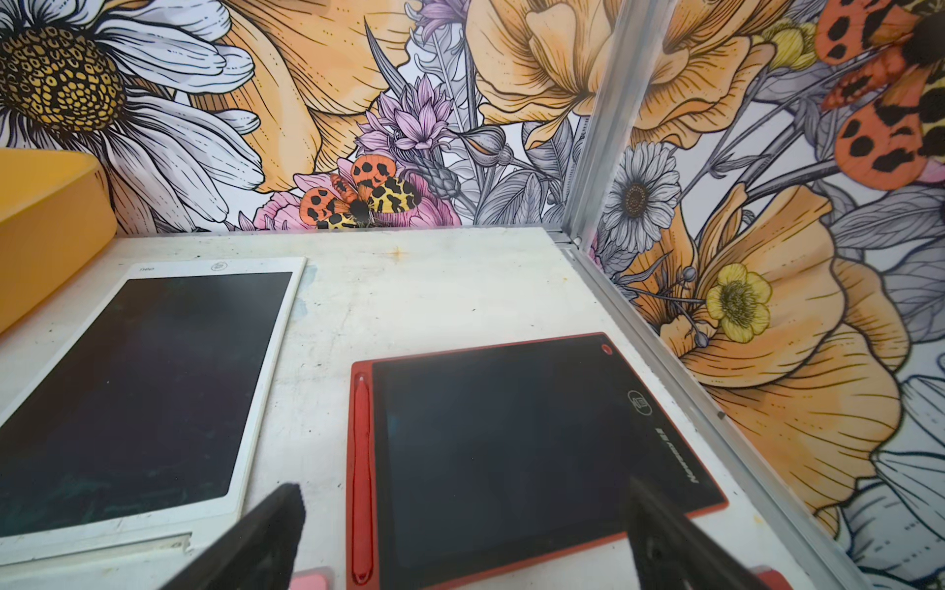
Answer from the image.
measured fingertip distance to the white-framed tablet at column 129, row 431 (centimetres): 22
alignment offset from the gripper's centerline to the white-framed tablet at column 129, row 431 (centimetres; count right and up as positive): -20, -6
